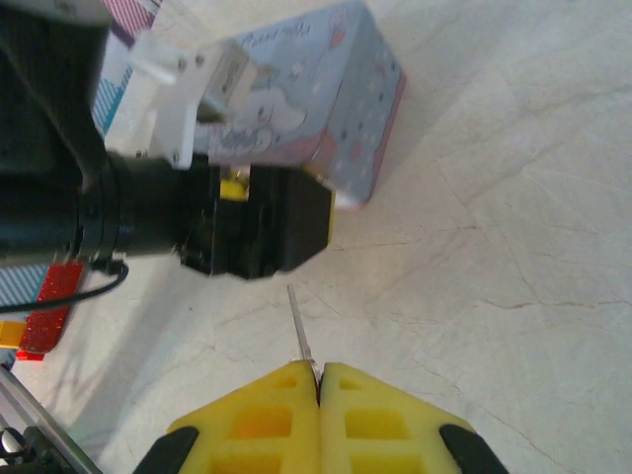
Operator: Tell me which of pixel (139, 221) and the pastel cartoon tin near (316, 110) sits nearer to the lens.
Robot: Pixel (139, 221).
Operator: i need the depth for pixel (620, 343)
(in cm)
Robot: Somewhere near 18.2 centimetres.
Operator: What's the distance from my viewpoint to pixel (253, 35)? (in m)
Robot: It's about 0.315 metres away.
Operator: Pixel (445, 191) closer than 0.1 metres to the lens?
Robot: No.
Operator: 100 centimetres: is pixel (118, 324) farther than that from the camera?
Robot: No.
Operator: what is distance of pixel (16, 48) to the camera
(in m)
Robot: Pixel (16, 48) sits about 0.113 metres away.
